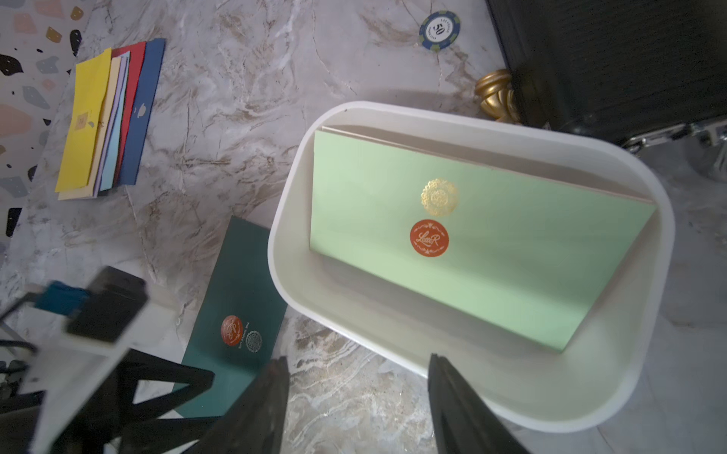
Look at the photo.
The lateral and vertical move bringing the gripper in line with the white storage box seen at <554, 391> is 4.8 in to the right and 2.8 in down.
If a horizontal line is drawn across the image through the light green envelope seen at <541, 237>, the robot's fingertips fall below it.
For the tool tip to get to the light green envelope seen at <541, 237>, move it 4.6 in to the right, 0.3 in up and 3.2 in forward.
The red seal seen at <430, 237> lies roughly 4.9 in from the fingertips.
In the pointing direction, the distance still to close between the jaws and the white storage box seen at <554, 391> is 1.5 in.
